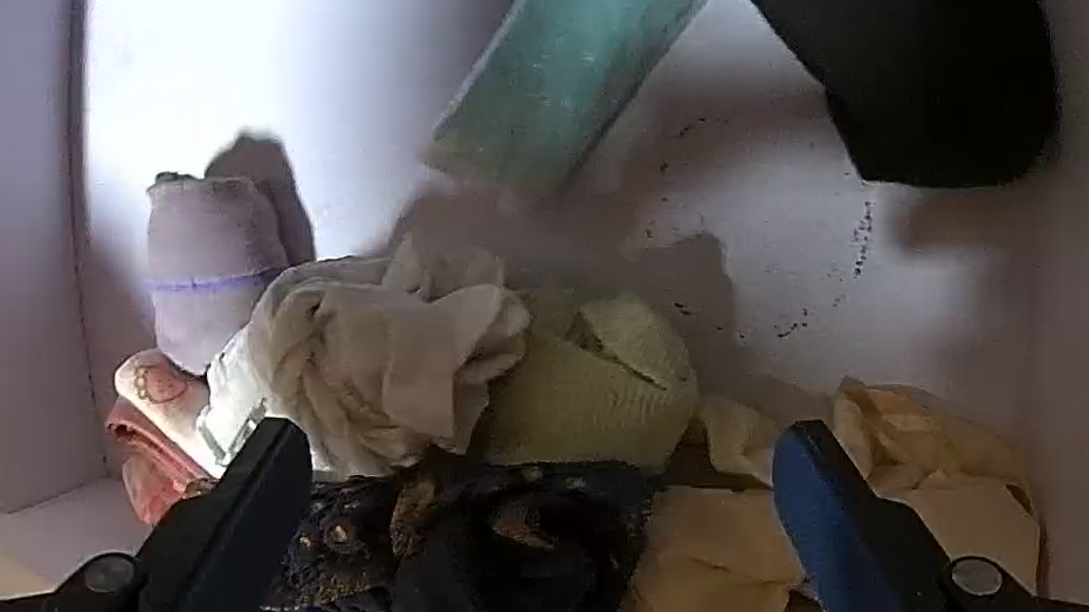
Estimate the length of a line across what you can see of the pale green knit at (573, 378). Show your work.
True size: about 5.7 cm
Endpoints: (506, 375), (697, 386)
Apparent size = sqrt((697 - 506)^2 + (386 - 375)^2) = 191 px
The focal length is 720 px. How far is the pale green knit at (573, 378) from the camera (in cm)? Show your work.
Distance = focal length * true size / apparent size = 720 * 5.7 / 191 = 21.5 cm
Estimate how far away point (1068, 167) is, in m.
0.16
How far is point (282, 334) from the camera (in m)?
0.20
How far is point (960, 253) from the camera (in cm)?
20.0
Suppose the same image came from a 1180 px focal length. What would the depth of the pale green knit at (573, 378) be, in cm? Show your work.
Distance = focal length * true size / apparent size = 1180 * 5.7 / 191 = 35.2 cm
